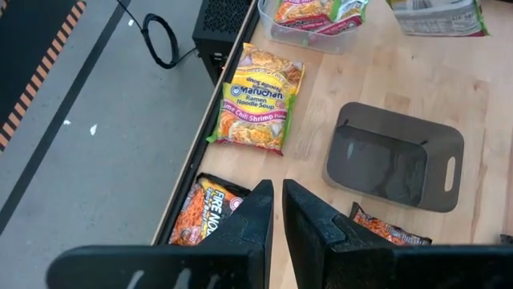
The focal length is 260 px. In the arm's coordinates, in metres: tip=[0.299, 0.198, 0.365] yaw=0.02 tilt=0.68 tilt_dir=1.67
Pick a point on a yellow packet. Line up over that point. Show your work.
Yellow packet: pixel (256, 99)
Where the gripper would land: (279, 225)
Offset right in the image ≈ -0.035 m
Offset up in the image ≈ 0.215 m
Image right, in the arm's axes = (cos(yaw), sin(yaw)) = (cos(0.02), sin(0.02)) = (1.000, 0.020)
Image up, in the arm's axes = (-sin(yaw), cos(yaw)) = (-0.020, 1.000)
Move = offset right × image right + offset up × image up = -0.035 × (1.000, 0.020) + 0.215 × (-0.020, 1.000) = (-0.039, 0.214) m
New position = tip + move = (0.299, 0.198) + (-0.039, 0.214) = (0.260, 0.412) m
Distance to move = √((-0.039)² + 0.214²) = 0.218 m
Lined up before the move (within 0.02 m)? 0.218 ≥ 0.02, so no
